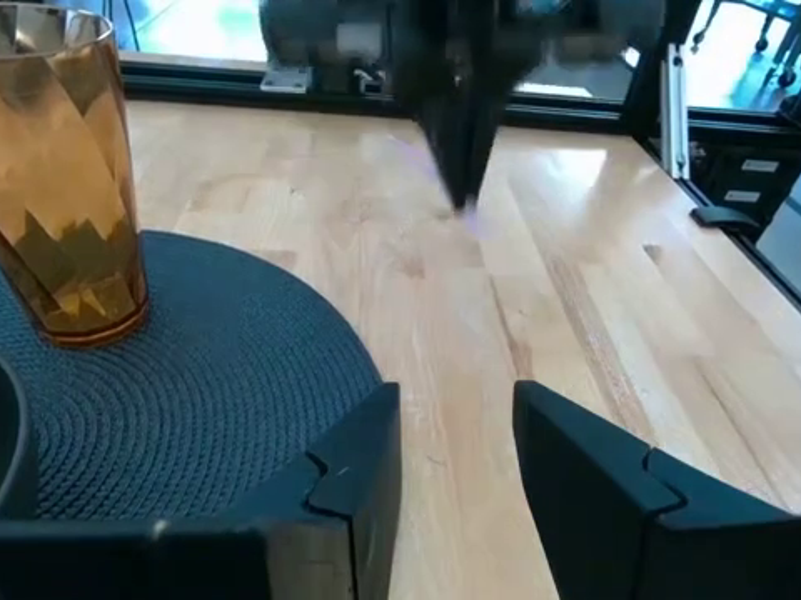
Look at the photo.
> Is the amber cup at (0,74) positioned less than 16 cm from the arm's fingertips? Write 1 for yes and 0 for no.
0
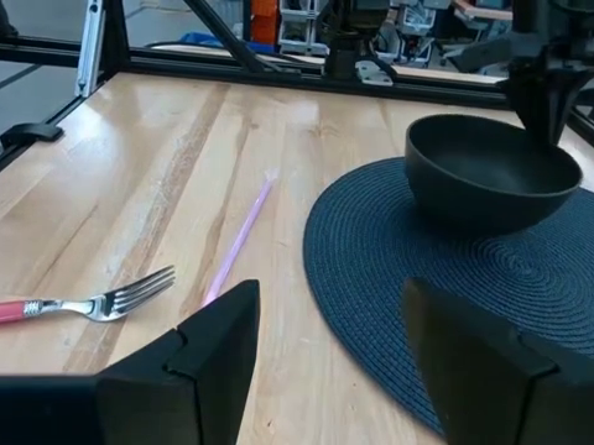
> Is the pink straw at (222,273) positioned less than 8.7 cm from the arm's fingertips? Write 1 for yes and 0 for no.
0
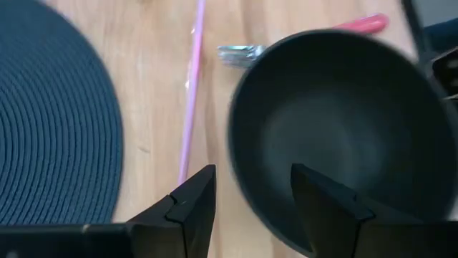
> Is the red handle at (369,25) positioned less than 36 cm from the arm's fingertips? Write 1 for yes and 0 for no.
1
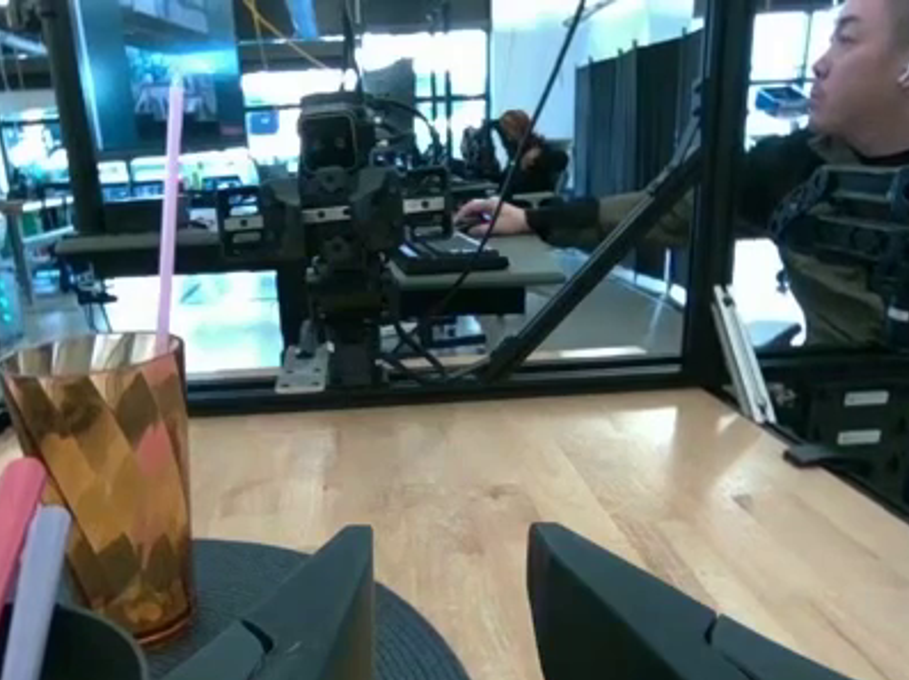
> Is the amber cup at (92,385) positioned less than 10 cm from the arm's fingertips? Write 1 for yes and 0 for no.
0
